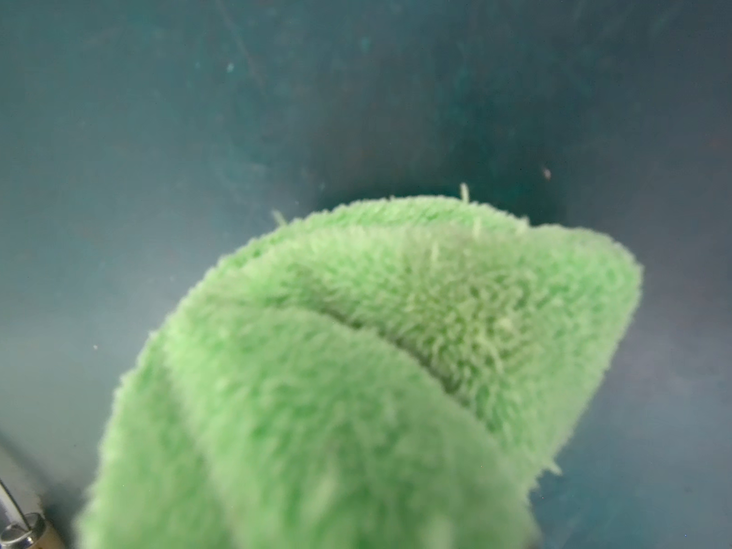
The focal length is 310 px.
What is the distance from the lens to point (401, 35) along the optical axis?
62mm

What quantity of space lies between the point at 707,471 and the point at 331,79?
5.83 inches

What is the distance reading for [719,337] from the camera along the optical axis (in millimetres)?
69

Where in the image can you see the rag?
(379, 357)

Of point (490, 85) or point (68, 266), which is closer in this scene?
point (490, 85)

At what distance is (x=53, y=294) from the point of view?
0.401 feet

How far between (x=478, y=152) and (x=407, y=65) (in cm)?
2.3

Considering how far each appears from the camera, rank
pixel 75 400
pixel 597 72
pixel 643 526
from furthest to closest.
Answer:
pixel 75 400, pixel 643 526, pixel 597 72

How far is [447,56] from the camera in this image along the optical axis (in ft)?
0.20

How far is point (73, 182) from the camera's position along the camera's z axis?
9.8 centimetres

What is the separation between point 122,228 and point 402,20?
9.6 cm

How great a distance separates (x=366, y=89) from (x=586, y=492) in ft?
0.45

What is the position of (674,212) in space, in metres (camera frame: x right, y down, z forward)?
(0.068, -0.013, 0.061)

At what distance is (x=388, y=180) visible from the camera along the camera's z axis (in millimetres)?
74

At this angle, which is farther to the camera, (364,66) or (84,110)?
(84,110)

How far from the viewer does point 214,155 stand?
0.271 feet

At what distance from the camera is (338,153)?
2.93 inches

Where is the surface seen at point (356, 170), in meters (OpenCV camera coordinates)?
(-0.002, -0.024, 0.075)
